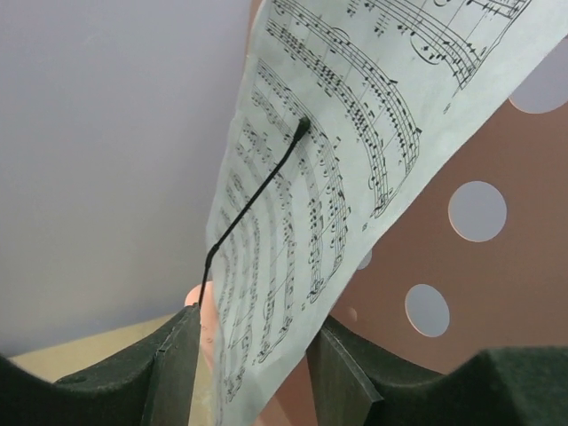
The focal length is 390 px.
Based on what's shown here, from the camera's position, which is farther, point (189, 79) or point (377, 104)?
point (189, 79)

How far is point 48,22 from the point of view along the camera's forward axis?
502 mm

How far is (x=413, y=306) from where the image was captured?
0.506 ft

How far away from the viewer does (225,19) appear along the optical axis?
620 mm

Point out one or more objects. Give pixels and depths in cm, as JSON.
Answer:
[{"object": "pink tray", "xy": [522, 151], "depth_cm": 11.8}, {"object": "white sheet-music page", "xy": [319, 177], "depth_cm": 18.3}]

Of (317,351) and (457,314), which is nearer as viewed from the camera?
(317,351)

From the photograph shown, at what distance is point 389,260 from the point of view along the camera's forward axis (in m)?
0.164

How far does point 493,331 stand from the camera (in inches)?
4.98

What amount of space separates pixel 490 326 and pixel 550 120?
0.213ft

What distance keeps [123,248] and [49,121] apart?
28.0cm

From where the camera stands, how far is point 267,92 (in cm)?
23.3

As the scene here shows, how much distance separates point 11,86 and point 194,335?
1.873 feet

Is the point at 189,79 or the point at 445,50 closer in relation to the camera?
the point at 445,50

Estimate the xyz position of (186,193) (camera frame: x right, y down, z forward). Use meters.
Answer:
(-0.193, -0.037, 0.750)

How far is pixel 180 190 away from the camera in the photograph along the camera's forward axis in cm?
74.0

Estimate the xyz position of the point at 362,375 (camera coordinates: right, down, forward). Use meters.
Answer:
(0.014, 0.030, 0.072)

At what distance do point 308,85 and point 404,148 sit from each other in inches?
3.17

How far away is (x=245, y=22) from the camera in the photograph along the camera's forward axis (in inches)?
25.08
